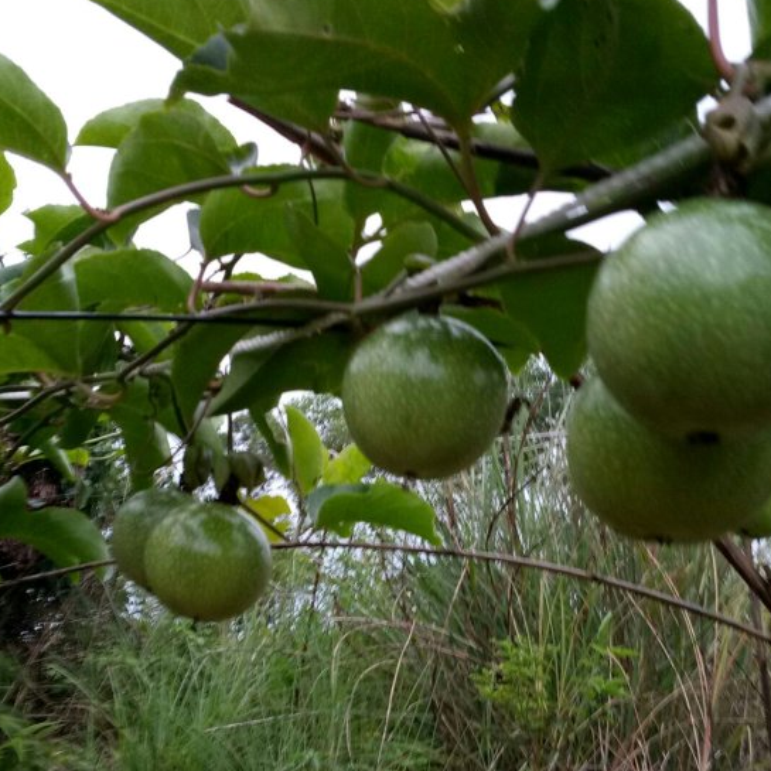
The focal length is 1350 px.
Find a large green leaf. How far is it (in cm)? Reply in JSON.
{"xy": [364, 24], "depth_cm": 35.1}
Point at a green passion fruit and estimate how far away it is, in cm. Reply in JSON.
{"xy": [715, 317], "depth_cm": 30.8}
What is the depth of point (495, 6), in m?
0.35
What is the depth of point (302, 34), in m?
0.35
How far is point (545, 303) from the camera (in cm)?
43.4
